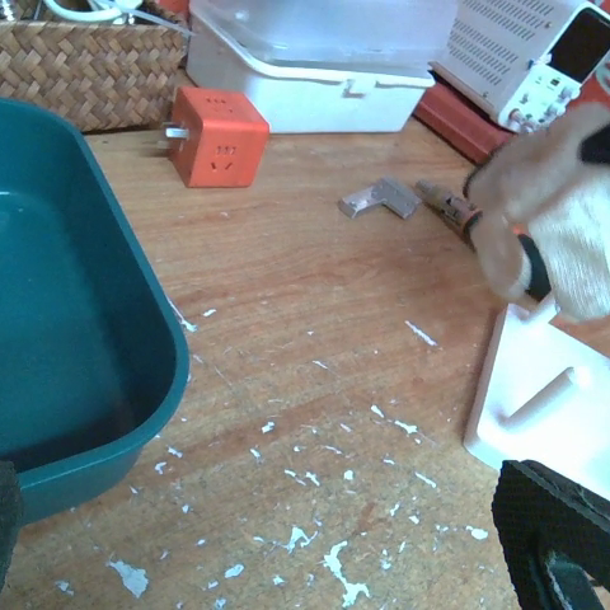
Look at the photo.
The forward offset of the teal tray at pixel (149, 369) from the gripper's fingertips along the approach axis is 0.121m.
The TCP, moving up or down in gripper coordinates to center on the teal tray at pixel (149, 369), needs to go 0.050m down.
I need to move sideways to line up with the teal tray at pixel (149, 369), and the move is 0.049m left.
